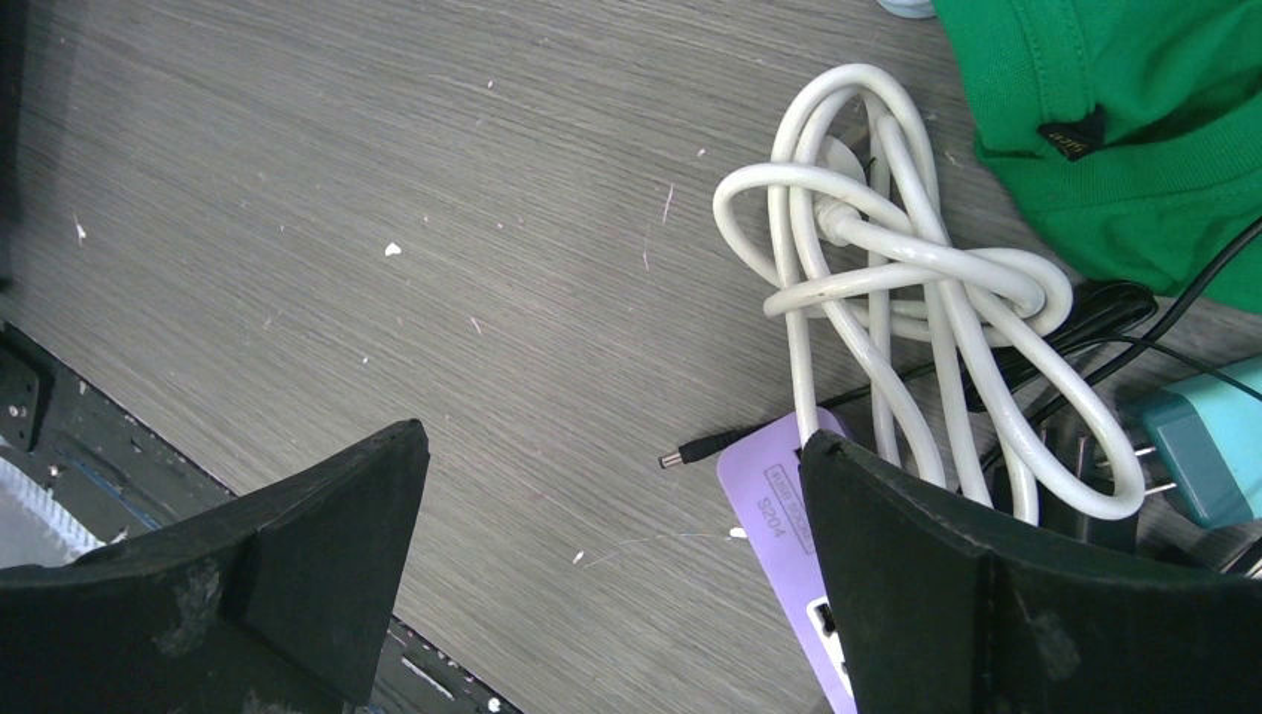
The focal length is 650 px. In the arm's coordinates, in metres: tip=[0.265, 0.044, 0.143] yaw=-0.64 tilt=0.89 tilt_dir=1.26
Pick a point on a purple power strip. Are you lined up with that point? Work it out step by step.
Purple power strip: at (759, 482)
Going straight down, the gripper lands at: (732, 391)
Gap right in the image ≈ 0.017 m
Gap up in the image ≈ -0.030 m
Image right, in the arm's axes = (cos(yaw), sin(yaw)) = (cos(-0.64), sin(-0.64)) = (0.802, -0.597)
Image up, in the arm's axes = (-sin(yaw), cos(yaw)) = (0.597, 0.802)
Move = gap right × image right + gap up × image up = 0.017 × (0.802, -0.597) + (-0.030) × (0.597, 0.802) = (-0.004, -0.034) m
Target = tip + move = (0.265, 0.044) + (-0.004, -0.034) = (0.261, 0.010) m
Length of the move = √((-0.004)² + (-0.034)²) = 0.034 m
Lined up (within 0.02 m)? 0.034 ≥ 0.02, so no
